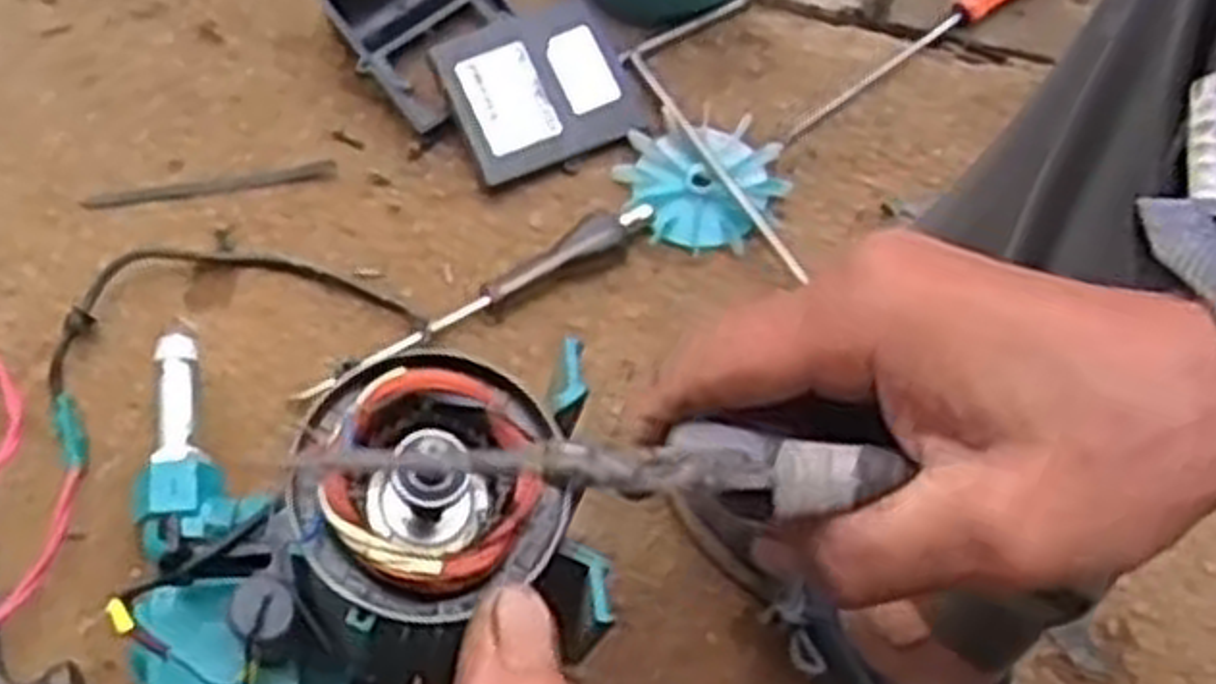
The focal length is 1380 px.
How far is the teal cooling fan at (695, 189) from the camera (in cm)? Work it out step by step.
Opposite edges: (621, 181), (790, 181)
Actual size ~ 10.8 cm
Apparent size = 790 - 621 = 169 px
Depth = focal length * actual size / apparent size = 1380 * 10.8 / 169 = 88.2 cm
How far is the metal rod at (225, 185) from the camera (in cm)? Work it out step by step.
Opposite edges: (84, 206), (337, 169)
Actual size ~ 16.6 cm
Apparent size = sqrt((337 - 84)**2 + (206 - 169)**2) = 256 px
Depth = focal length * actual size / apparent size = 1380 * 16.6 / 256 = 89.5 cm
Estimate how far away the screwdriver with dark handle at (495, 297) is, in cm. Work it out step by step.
Opposite edges: (298, 396), (650, 219)
Actual size ~ 24.2 cm
Apparent size = sqrt((650 - 298)**2 + (396 - 219)**2) = 394 px
Depth = focal length * actual size / apparent size = 1380 * 24.2 / 394 = 84.8 cm
